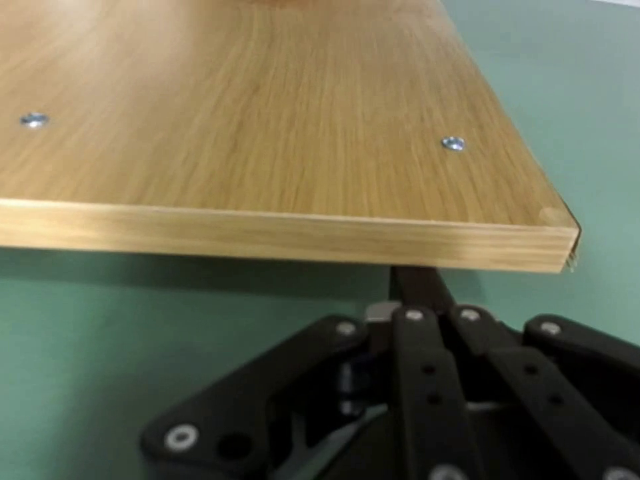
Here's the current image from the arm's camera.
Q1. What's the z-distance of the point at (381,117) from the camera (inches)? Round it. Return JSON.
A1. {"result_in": 8}

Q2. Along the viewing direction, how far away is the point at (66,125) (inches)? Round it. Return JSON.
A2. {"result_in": 7}

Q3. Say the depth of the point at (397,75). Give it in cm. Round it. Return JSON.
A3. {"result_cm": 24}

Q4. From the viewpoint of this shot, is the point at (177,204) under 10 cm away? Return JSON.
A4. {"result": false}

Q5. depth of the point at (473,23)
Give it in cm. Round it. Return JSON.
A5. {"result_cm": 55}

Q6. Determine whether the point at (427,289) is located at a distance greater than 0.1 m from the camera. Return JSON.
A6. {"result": true}

